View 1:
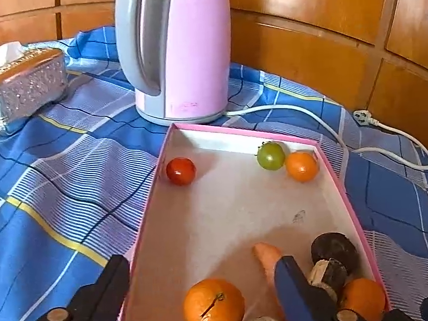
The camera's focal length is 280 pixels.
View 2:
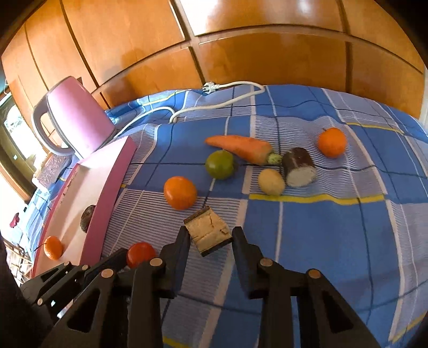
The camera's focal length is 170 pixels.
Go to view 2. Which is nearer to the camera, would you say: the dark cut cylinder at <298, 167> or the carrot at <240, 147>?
The dark cut cylinder is the nearer one.
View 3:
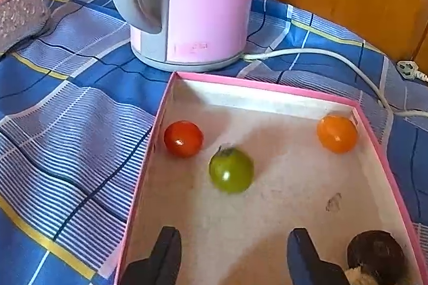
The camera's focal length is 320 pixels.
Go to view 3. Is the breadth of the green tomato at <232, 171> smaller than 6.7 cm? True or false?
True.
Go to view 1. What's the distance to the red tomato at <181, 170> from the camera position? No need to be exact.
28 cm, roughly.
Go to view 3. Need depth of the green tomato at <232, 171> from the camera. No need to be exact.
The camera is 21 cm from the green tomato at <232, 171>.
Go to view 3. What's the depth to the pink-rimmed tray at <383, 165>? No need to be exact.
Its depth is about 25 cm.
